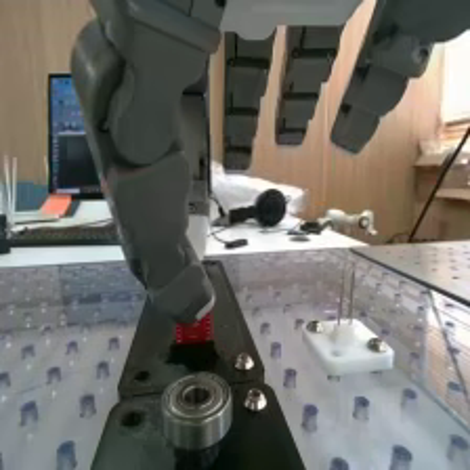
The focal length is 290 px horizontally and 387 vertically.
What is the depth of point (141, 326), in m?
0.181
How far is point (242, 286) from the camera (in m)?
0.271
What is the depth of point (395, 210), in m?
2.989
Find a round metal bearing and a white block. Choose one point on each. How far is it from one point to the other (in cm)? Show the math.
Round metal bearing: at (196, 412), depth ≈ 9.0 cm
White block: at (347, 347), depth ≈ 15.7 cm
Offset in the image plane ≈ 7.3 cm
Depth offset = 15.7 - 9.0 = 6.7 cm
Distance = √(offset in the image plane² + depth offset²) = √(7.3² + 6.7²) = 9.9 cm
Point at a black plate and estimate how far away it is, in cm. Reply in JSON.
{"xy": [158, 351], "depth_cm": 15.4}
